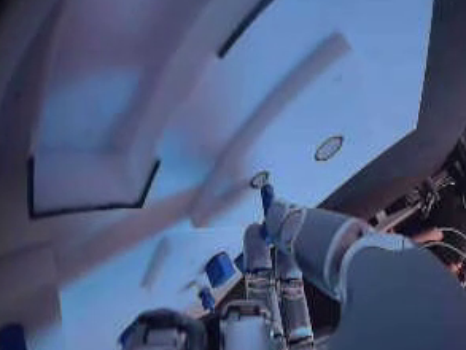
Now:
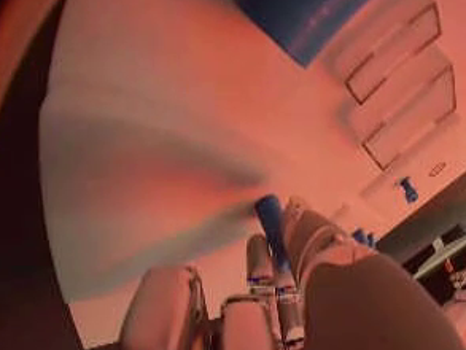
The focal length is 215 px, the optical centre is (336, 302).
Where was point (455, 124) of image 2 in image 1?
[349, 63]
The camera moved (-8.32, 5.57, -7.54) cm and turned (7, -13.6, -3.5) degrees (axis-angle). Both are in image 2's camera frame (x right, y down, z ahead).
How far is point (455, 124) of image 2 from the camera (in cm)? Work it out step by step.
In image 1: (349, 63)
Lens distortion: too large to triangulate
Depth ~ 16.1 cm
